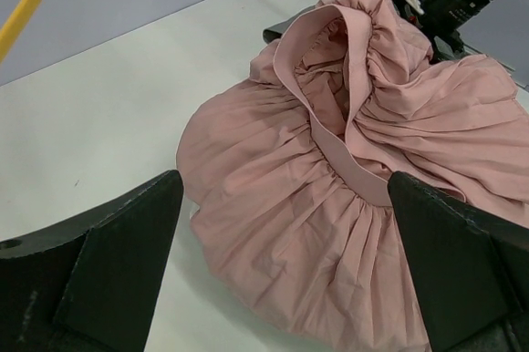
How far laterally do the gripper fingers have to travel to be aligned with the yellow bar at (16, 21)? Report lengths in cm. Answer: Something like 20.5 centimeters to the left.
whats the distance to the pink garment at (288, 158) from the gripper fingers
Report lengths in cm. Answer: Around 18.3 centimeters to the pink garment at (288, 158).
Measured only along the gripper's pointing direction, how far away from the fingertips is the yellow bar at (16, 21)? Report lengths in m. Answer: It's 0.152 meters.
